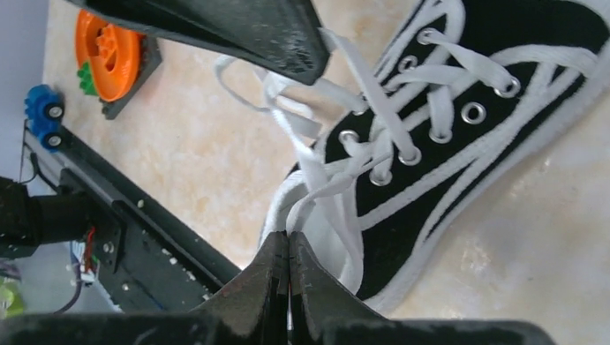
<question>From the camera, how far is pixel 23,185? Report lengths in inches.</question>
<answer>17.5 inches</answer>
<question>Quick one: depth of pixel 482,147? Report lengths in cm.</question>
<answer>15.2 centimetres</answer>
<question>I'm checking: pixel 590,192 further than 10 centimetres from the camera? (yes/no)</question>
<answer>Yes</answer>
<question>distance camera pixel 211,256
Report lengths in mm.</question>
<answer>357 millimetres</answer>
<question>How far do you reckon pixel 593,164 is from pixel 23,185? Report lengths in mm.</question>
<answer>540 millimetres</answer>
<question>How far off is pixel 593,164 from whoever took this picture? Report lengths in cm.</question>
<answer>17.4 centimetres</answer>
